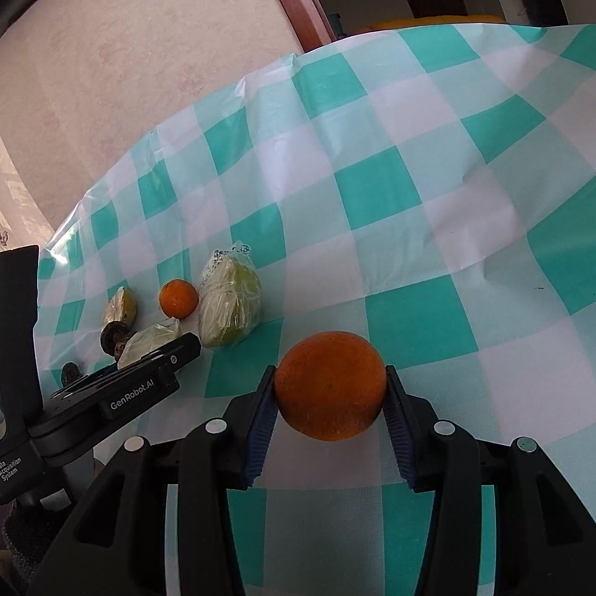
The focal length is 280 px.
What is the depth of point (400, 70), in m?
0.177
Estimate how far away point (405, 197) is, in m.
0.192
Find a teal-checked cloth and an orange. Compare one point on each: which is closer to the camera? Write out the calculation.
Teal-checked cloth: at (477, 199), depth: about 15.7 cm
Orange: at (329, 383), depth: about 9.6 cm
Compare the depths: 9.6 < 15.7
Closer: orange
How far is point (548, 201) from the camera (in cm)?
11.2
